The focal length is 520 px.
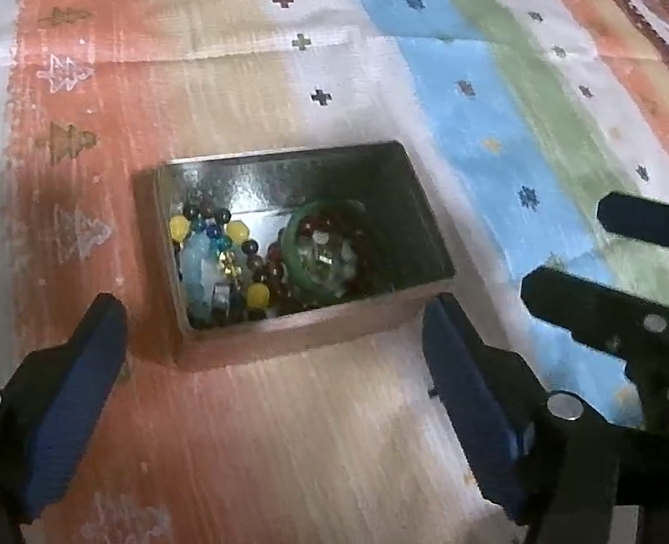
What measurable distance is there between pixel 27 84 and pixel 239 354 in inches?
9.43

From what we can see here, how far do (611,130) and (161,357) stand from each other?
19.35 inches

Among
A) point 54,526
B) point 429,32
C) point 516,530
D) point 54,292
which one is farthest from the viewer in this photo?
point 429,32

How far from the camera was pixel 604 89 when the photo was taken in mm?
521

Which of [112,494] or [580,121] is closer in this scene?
[112,494]

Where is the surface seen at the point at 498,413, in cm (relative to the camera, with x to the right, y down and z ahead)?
(2.9, 2.6, 8.6)

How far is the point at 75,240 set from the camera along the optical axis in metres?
0.266

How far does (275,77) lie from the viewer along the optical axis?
0.370 m

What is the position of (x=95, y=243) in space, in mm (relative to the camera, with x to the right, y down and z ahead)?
(-134, -13, 269)

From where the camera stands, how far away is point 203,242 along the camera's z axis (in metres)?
0.291

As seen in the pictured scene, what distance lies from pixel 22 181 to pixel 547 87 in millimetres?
482

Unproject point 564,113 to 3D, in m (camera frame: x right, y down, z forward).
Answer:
(0.238, -0.149, 0.470)

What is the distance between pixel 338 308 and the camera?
0.241 m

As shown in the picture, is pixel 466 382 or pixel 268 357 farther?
pixel 268 357

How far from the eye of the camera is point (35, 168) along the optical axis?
10.74 inches

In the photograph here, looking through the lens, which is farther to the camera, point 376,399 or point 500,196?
point 500,196

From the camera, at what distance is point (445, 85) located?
0.420 m

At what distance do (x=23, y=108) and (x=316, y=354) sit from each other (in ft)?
0.816

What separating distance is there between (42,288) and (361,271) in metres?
0.186

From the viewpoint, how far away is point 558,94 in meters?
0.481

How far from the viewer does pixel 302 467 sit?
258 millimetres

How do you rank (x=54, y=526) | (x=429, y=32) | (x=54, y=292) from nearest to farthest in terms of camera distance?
(x=54, y=526) < (x=54, y=292) < (x=429, y=32)

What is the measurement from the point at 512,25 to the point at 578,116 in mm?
132
